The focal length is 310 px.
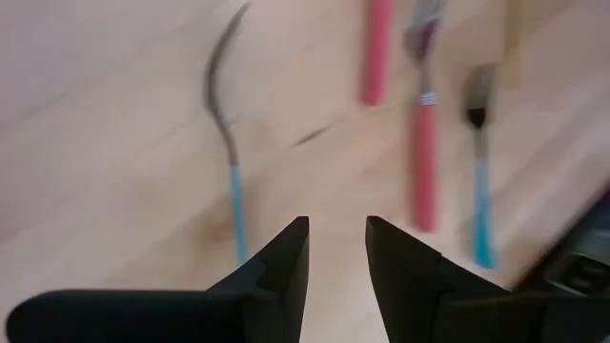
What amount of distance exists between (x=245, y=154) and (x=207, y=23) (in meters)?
0.081

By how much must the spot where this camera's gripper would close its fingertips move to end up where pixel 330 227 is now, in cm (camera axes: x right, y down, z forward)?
(0.6, 1.9, 11.3)

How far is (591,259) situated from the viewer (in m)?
0.293

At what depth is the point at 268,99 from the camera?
198 millimetres

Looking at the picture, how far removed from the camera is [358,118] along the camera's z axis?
222mm

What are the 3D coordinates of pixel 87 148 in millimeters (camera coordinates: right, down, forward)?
(-120, -14, 167)

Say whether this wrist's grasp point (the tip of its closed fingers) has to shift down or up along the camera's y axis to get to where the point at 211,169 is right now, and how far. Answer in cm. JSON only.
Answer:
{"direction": "up", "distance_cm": 2.2}

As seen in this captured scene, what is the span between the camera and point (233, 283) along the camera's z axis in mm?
60

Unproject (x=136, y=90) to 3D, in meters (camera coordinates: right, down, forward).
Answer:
(-0.096, -0.047, 0.172)

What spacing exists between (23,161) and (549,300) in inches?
8.44

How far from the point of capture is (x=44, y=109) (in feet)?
0.521

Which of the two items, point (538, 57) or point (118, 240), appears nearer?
point (118, 240)

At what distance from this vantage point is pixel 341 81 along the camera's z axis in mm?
215

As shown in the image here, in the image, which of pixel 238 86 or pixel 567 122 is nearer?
pixel 238 86

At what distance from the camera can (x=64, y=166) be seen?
0.164m

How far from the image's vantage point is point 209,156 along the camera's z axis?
189 mm

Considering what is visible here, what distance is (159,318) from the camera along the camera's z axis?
0.035 metres

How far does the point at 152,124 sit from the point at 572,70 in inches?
14.76

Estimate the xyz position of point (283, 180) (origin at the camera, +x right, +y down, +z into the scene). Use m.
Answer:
(-0.016, 0.004, 0.207)

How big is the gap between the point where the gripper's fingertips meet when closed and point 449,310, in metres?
0.057

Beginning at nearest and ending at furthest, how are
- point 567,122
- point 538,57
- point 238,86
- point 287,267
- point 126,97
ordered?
1. point 287,267
2. point 126,97
3. point 238,86
4. point 538,57
5. point 567,122

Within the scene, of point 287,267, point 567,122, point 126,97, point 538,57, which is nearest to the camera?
point 287,267

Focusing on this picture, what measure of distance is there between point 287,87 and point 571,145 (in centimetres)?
30.1

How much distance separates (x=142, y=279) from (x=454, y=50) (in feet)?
0.912

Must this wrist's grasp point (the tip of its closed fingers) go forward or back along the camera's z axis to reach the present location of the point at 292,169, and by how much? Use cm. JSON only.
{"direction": "forward", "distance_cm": 9.9}

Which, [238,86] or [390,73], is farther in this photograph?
[390,73]

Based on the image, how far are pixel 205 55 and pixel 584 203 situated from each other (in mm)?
397
